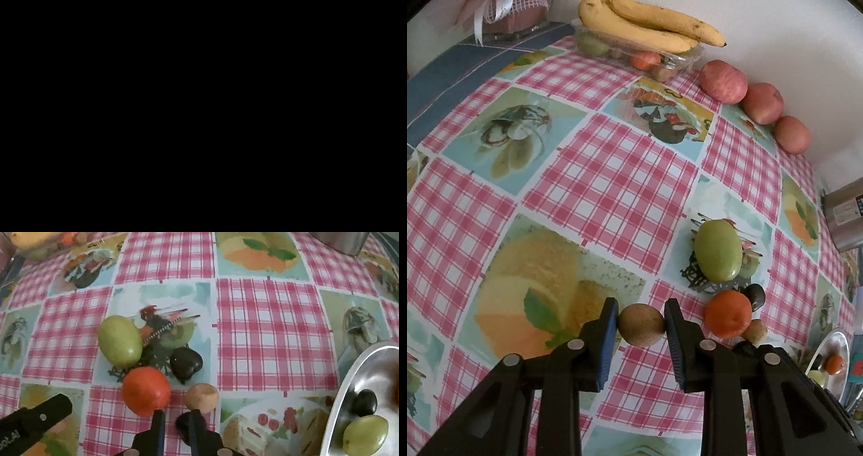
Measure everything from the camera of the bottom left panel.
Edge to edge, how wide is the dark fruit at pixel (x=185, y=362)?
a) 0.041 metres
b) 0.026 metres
b
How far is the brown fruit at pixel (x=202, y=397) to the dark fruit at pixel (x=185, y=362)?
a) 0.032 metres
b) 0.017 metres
a
